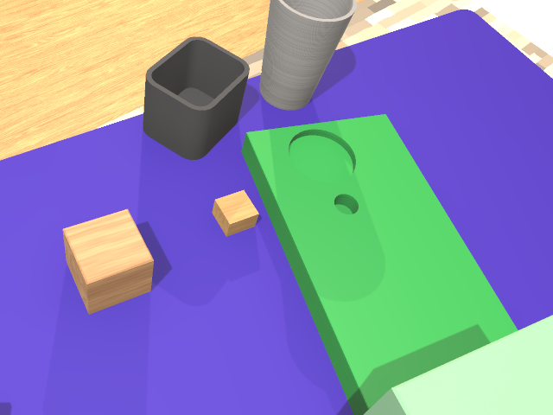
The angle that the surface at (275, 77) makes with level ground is 84°.
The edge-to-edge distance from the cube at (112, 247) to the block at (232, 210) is 6.5 centimetres.
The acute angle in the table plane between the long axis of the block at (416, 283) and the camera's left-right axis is 69°.
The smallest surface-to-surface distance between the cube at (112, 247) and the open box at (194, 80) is 8.6 centimetres.
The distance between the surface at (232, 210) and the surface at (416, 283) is 13.4 centimetres.
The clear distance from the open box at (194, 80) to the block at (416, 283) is 1.9 centimetres.
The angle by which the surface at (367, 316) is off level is 0°.
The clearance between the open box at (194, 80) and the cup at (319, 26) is 2.7 centimetres.
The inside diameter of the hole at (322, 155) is 5.3 centimetres.
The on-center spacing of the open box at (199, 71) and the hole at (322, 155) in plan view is 10.6 centimetres.
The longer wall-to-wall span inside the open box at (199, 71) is 6.2 centimetres.
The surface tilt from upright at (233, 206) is 90°.
